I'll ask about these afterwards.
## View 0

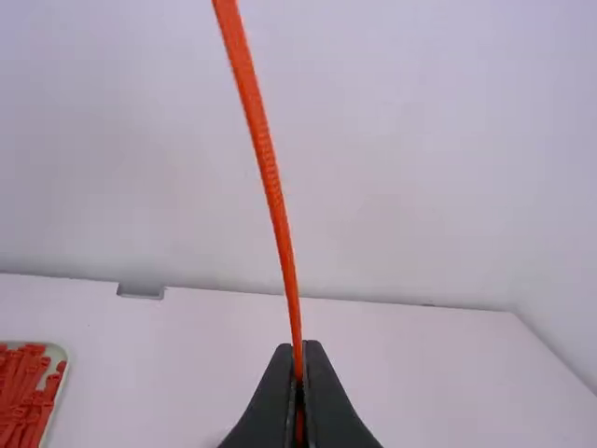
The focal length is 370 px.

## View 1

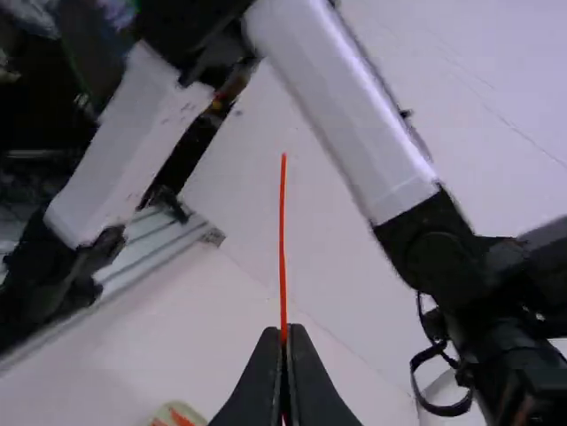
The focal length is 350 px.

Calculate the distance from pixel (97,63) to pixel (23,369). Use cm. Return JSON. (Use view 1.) {"value_cm": 34.8}
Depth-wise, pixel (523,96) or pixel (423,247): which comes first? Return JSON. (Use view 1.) {"value": "pixel (423,247)"}
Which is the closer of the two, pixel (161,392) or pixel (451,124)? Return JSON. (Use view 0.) {"value": "pixel (161,392)"}
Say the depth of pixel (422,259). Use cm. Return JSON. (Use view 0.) {"value_cm": 71.4}
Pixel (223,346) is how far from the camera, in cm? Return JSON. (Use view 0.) {"value_cm": 50.6}
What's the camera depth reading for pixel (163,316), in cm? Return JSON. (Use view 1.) {"value_cm": 58.0}
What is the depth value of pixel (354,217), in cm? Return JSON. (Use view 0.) {"value_cm": 62.1}
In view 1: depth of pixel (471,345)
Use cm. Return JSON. {"value_cm": 22.1}
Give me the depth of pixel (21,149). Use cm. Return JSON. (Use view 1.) {"value_cm": 161.2}
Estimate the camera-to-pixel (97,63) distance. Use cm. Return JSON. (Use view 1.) {"value_cm": 29.0}
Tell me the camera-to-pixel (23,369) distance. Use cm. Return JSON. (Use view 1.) {"value_cm": 39.1}
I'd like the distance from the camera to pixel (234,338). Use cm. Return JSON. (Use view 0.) {"value_cm": 52.5}
